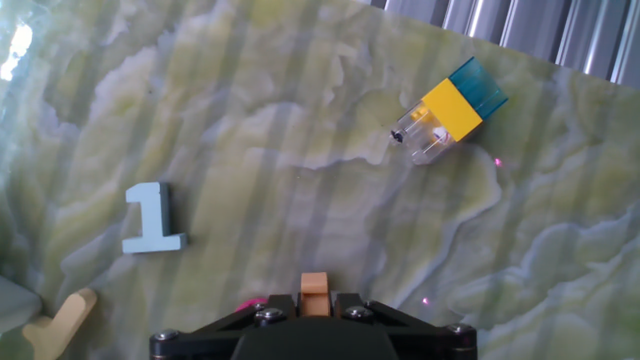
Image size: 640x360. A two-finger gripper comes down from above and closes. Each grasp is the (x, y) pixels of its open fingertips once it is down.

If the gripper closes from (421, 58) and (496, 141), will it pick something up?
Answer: Yes

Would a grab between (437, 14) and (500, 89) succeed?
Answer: No

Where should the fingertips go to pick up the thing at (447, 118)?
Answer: [[410, 82], [465, 151]]

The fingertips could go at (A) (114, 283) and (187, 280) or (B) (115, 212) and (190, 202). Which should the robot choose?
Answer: B

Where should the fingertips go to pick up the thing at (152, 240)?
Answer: [[145, 165], [170, 268]]

